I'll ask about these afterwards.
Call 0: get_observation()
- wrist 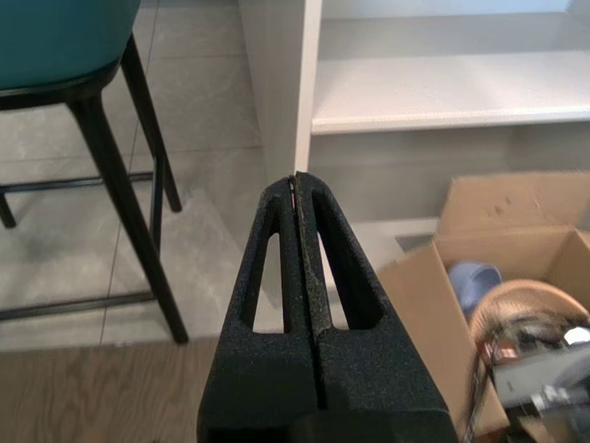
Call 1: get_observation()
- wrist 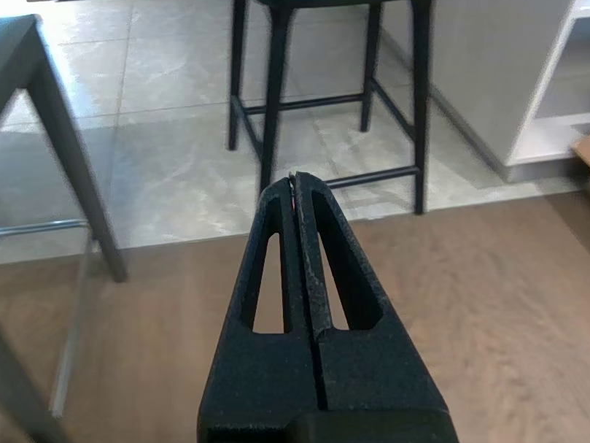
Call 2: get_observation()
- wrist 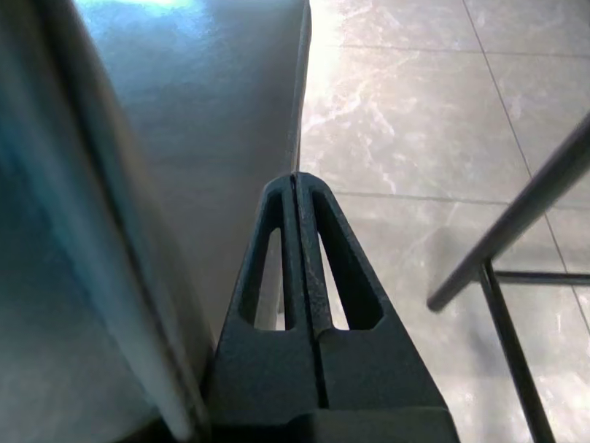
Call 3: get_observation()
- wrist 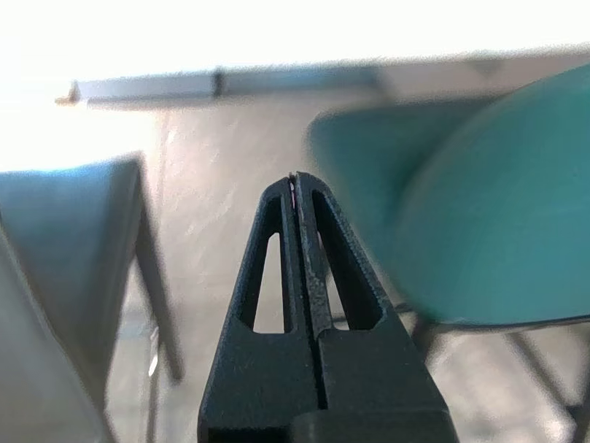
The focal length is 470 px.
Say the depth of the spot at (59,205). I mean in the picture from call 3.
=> ~56.5 cm
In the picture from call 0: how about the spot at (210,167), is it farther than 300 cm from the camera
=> no
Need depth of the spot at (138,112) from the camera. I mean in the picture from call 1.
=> ~149.7 cm
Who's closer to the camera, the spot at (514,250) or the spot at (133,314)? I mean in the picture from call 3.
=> the spot at (514,250)
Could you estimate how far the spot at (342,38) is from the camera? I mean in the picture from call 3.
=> ~32.2 cm
